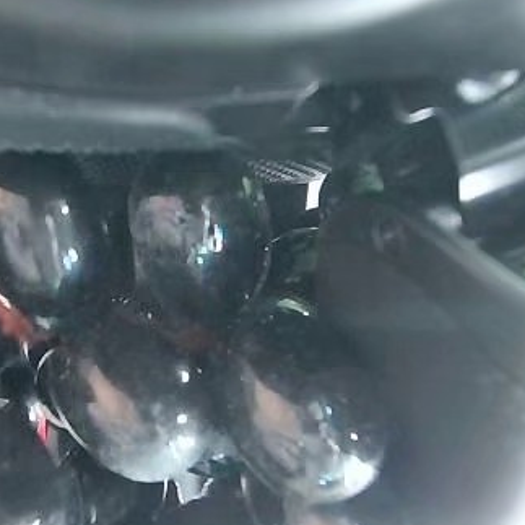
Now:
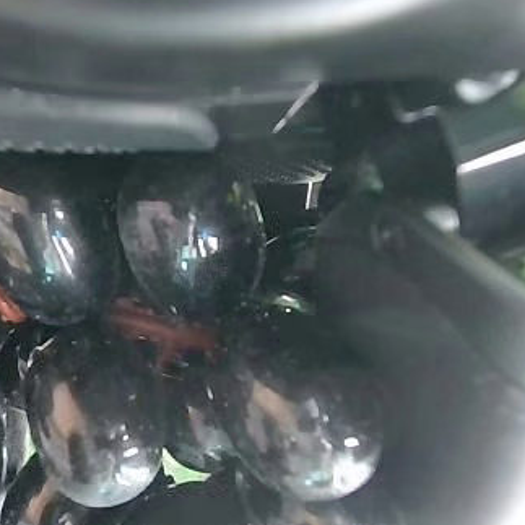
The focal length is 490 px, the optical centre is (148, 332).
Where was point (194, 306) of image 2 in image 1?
on the gripper
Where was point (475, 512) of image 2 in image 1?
on the gripper
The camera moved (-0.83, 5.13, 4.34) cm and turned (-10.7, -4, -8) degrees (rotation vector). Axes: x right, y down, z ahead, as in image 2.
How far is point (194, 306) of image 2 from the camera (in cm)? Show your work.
In image 1: it moves with the camera, so can't triangulate
Depth by eye: about 6.7 cm
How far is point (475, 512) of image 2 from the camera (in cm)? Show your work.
In image 1: it moves with the camera, so can't triangulate
Depth by eye: about 5.5 cm
